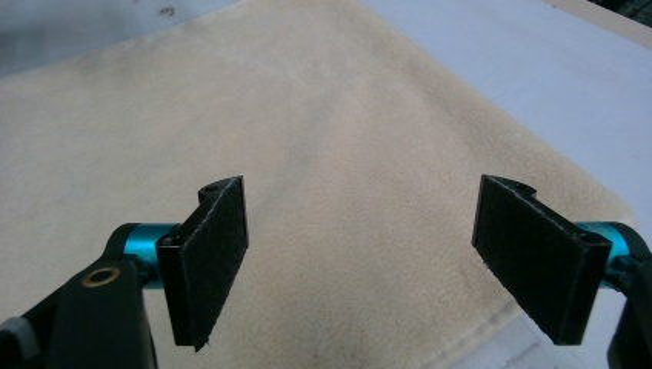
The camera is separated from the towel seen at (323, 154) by 222 mm.
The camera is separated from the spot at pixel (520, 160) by 212 mm.
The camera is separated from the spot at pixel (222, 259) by 85 mm.
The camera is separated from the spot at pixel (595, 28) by 301 mm.
